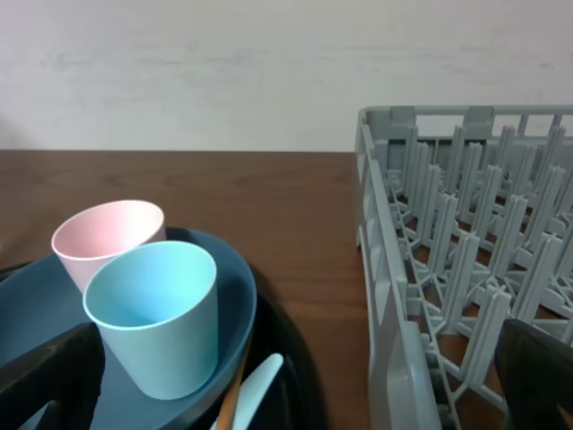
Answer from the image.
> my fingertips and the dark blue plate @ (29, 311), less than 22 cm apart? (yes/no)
no
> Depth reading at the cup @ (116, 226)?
From the lens, the cup @ (116, 226) is about 29.6 cm away.
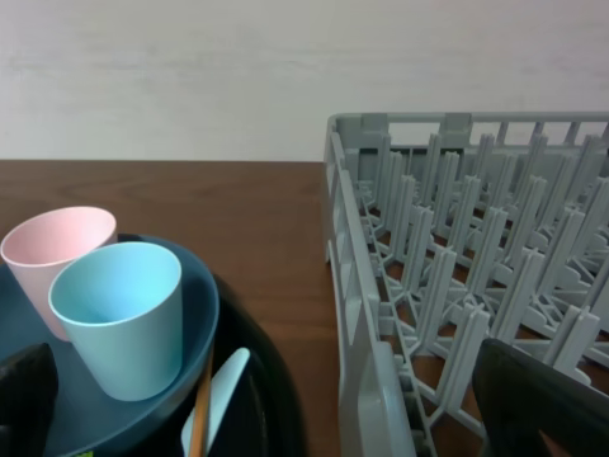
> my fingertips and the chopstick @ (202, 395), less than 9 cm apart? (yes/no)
no
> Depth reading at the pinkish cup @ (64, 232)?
From the lens, the pinkish cup @ (64, 232) is about 30.7 cm away.
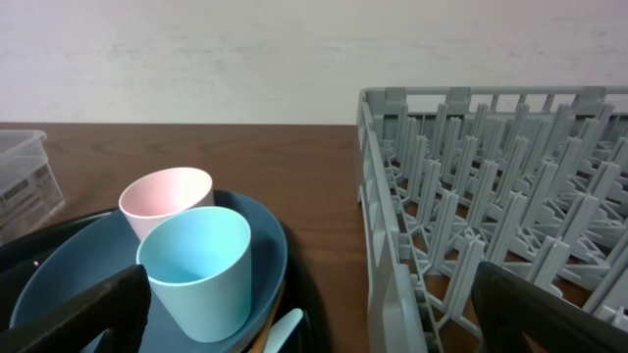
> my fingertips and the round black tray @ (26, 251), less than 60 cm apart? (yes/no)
yes
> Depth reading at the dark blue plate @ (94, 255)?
From the lens, the dark blue plate @ (94, 255) is about 29.1 cm away.
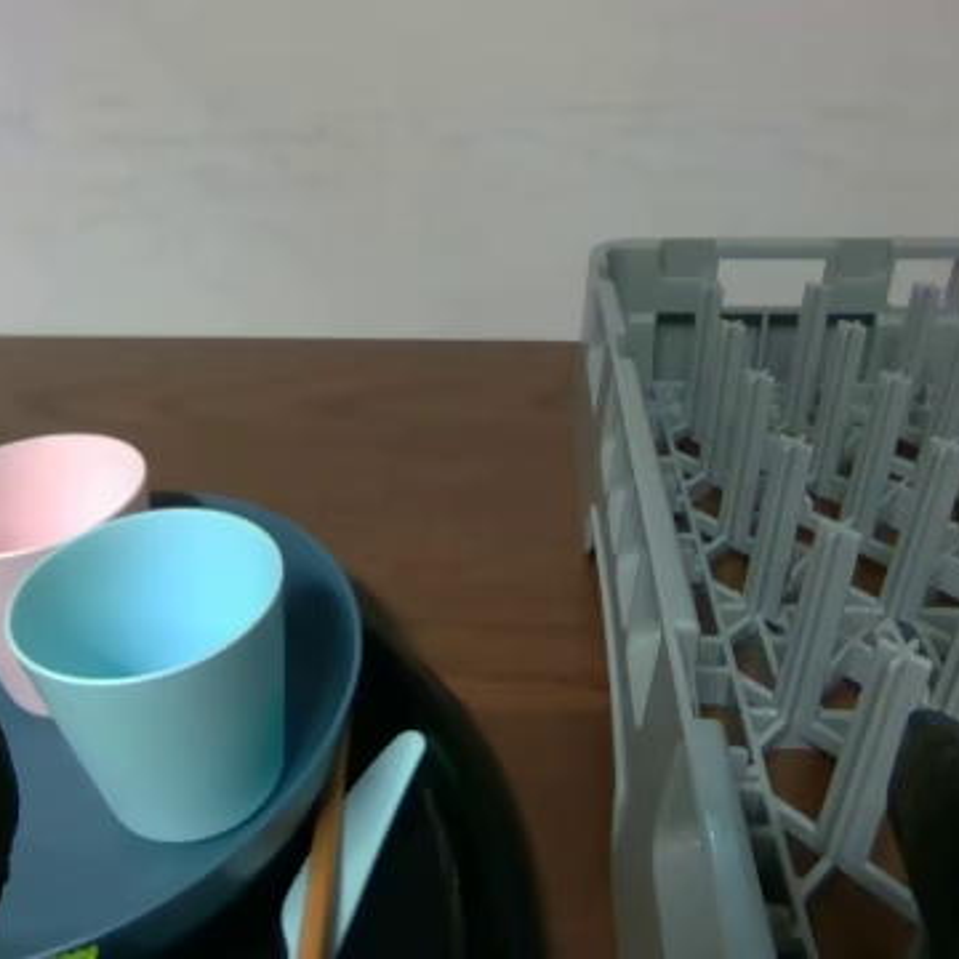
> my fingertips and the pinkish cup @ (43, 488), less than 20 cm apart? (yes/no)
no
